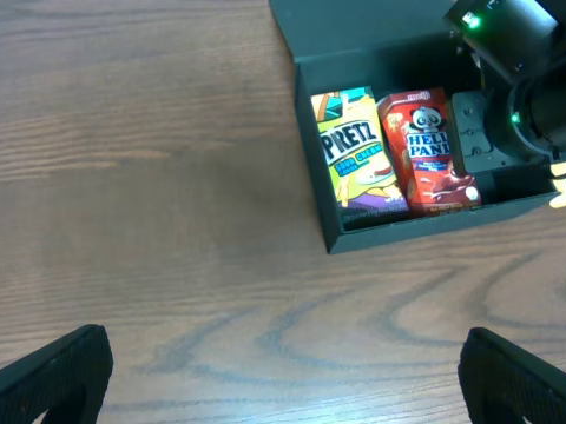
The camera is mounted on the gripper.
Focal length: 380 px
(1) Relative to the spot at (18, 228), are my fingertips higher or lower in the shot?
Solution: lower
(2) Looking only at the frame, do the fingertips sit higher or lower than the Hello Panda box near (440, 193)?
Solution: lower
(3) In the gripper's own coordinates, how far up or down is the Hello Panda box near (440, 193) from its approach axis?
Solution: 7.1 centimetres down
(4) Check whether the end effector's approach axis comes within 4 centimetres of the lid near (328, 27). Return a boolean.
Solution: false
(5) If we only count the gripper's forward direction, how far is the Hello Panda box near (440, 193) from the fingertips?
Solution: 26.2 centimetres
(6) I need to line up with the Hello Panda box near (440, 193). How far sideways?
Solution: 14.9 centimetres right
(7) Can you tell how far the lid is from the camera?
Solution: 40.9 centimetres
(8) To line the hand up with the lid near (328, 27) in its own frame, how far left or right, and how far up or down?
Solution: 4.9 centimetres right; 7.0 centimetres up
